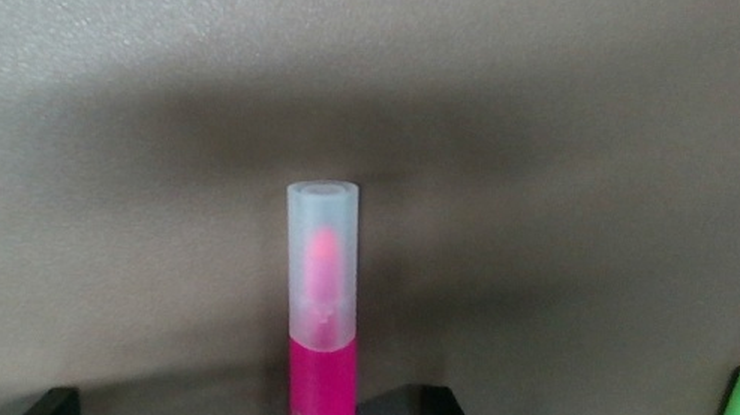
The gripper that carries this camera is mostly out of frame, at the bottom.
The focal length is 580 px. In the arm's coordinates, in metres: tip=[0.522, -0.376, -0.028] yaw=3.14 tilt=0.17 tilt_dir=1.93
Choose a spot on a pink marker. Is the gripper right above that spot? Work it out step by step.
Pink marker: at (321, 207)
Where the gripper would land: (251, 399)
Error right in the image ≈ 0.017 m
Error up in the image ≈ 0.065 m
Image right, in the arm's axes = (cos(yaw), sin(yaw)) = (cos(3.14), sin(3.14)) = (-1.000, 0.002)
Image up, in the arm's axes = (-sin(yaw), cos(yaw)) = (-0.002, -1.000)
Move = error right × image right + error up × image up = 0.017 × (-1.000, 0.002) + 0.065 × (-0.002, -1.000) = (-0.017, -0.065) m
New position = tip + move = (0.522, -0.376) + (-0.017, -0.065) = (0.505, -0.441) m
Length of the move = √((-0.017)² + (-0.065)²) = 0.067 m
Lined up (within 0.02 m)? 0.067 ≥ 0.02, so no
